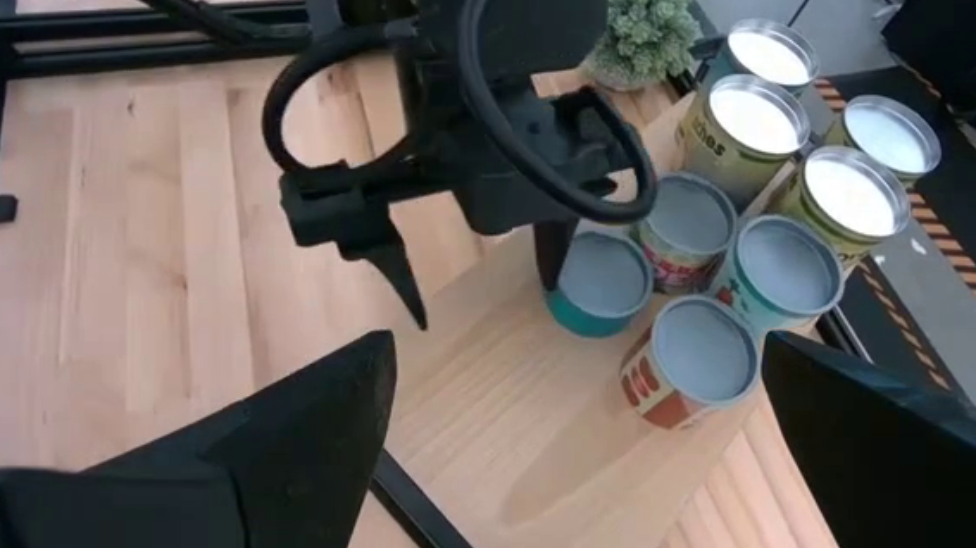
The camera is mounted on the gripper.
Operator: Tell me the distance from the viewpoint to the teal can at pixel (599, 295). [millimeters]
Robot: 348 millimeters
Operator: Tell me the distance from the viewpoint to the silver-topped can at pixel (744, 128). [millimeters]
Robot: 349 millimeters
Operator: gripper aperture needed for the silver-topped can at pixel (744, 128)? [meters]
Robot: 0.081 meters
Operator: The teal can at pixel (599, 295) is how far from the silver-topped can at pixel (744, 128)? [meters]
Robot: 0.139 meters
